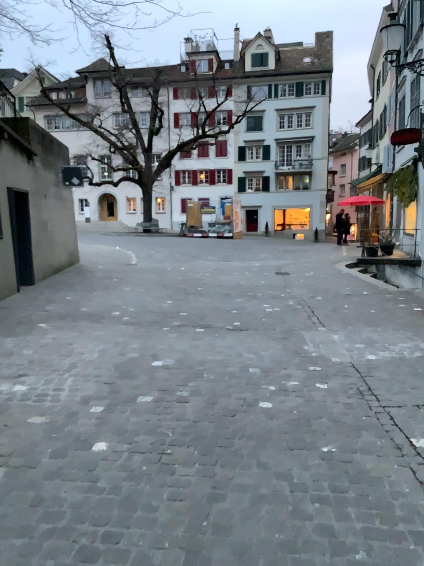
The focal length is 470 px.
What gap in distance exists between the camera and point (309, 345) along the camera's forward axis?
4.99 metres

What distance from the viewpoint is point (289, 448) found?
8.96ft

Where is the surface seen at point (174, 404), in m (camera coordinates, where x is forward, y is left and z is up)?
(3.35, 0.26, -0.91)

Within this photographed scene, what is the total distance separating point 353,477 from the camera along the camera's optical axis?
244 cm

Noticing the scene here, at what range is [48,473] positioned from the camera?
2.41 metres

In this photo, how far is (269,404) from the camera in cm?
340

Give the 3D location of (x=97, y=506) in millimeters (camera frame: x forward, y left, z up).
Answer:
(2150, 520, -1046)

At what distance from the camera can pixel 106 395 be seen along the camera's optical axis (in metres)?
3.48

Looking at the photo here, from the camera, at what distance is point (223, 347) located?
15.9 feet

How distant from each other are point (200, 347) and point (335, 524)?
2.87 meters

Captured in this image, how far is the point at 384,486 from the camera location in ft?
7.76

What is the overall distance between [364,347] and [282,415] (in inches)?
81.4

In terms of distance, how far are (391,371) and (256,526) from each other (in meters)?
2.58

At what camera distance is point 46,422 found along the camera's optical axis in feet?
9.88

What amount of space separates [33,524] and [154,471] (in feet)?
2.11

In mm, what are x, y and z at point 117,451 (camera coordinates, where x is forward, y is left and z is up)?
(2660, 531, -982)

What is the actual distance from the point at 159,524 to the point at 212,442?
0.80 metres
